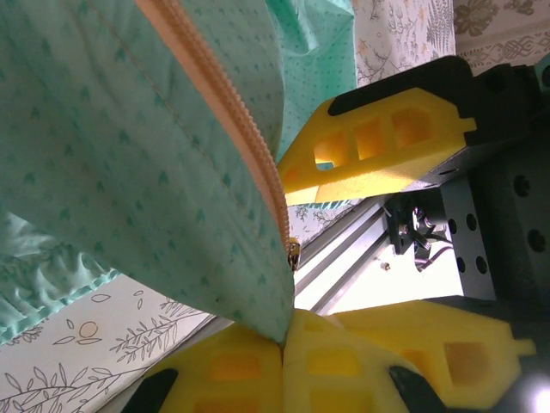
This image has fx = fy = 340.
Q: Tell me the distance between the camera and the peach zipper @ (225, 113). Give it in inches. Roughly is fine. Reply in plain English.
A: It's roughly 3 inches from the lens.
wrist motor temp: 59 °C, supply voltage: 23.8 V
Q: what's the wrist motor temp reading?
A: 59 °C
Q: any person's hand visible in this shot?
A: No, none visible.
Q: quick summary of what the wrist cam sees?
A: Yellow and black gripper fingers are up against a mint green patterned fabric item with a peach zipper, over a white leaf-print surface with metal rails and a bright area behind.
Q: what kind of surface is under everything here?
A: A white surface printed with leafy plant line drawings.
